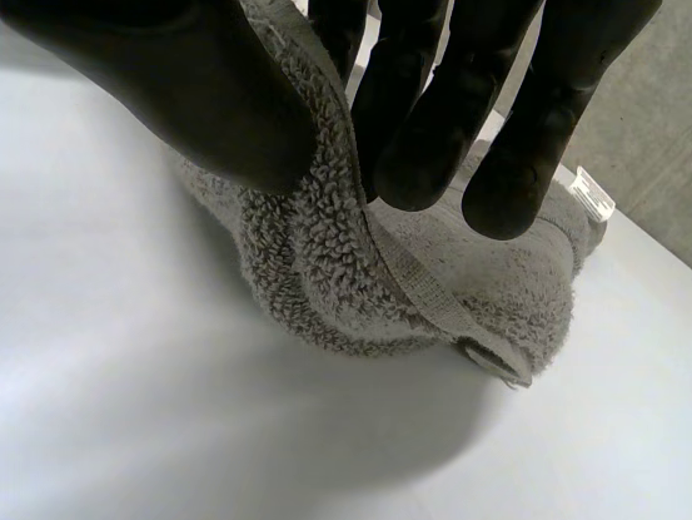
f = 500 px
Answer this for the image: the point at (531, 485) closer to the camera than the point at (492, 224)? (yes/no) no
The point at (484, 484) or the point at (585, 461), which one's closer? point at (484, 484)
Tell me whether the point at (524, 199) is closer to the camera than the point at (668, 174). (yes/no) yes
